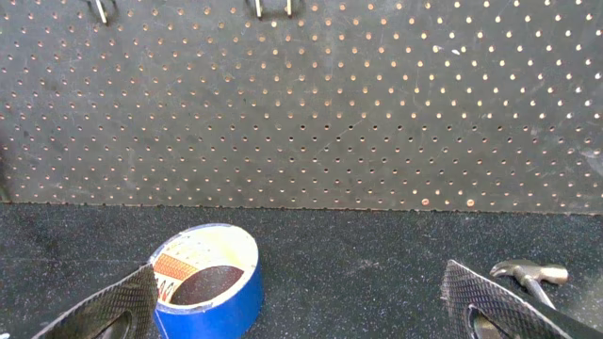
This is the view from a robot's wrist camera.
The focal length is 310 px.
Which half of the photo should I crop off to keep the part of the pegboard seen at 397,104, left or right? Left
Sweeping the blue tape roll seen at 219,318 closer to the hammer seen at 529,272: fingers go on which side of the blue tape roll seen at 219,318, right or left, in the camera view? Left
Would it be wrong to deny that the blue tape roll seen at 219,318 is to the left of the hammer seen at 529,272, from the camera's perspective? Yes
